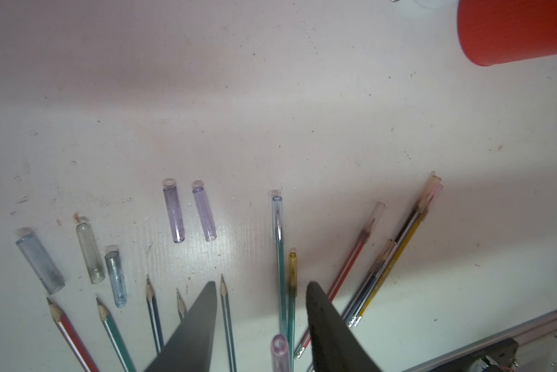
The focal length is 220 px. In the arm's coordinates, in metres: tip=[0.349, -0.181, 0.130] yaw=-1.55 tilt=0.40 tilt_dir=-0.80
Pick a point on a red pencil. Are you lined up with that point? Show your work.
Red pencil: pixel (60, 320)
Going straight down, the gripper lands at: (224, 202)
Offset right in the picture ≈ -0.139 m
Offset up in the picture ≈ -0.083 m
Picture right, in the arm's axes = (cos(yaw), sin(yaw)) = (cos(-1.55), sin(-1.55)) = (0.021, -1.000)
Picture up, in the arm's axes = (-sin(yaw), cos(yaw)) = (1.000, 0.021)
Move = offset right × picture right + offset up × picture up = -0.139 × (0.021, -1.000) + (-0.083) × (1.000, 0.021) = (-0.086, 0.137) m
Goal = tip + move = (0.349, -0.181) + (-0.086, 0.137) = (0.263, -0.044) m
Length of the move = √((-0.086)² + 0.137²) = 0.162 m
Lined up (within 0.02 m)? 0.162 ≥ 0.02, so no
